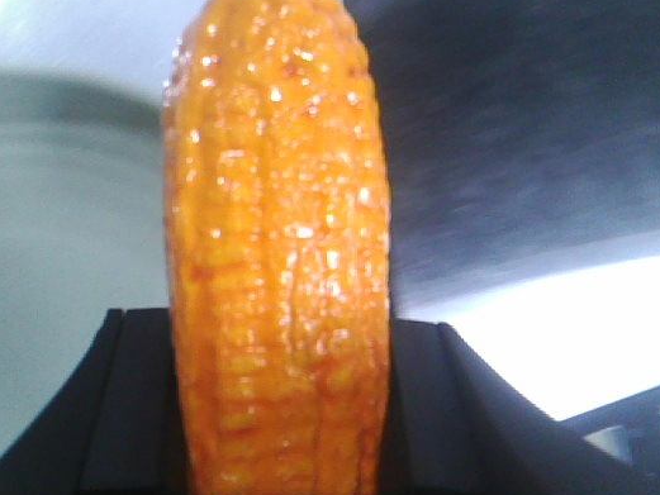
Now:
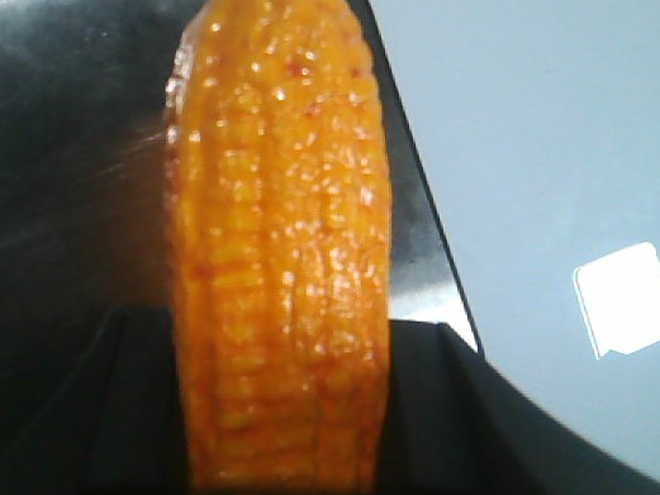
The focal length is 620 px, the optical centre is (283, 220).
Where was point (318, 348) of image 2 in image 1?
moved
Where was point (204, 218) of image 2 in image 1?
moved
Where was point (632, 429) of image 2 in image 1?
out of view
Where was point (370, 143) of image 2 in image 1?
moved
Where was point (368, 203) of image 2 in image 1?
moved
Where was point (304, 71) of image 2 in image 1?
moved
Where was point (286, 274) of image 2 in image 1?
moved
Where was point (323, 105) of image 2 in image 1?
moved
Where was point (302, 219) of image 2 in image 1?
moved
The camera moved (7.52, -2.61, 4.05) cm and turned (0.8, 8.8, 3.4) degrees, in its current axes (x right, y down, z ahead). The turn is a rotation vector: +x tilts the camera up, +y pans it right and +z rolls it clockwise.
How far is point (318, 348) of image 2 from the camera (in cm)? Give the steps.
Match in image 1: it moved, so can't triangulate
Estimated depth ≈ 8.9 cm
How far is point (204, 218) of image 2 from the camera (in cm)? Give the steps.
Match in image 1: it moved, so can't triangulate
Estimated depth ≈ 8.7 cm
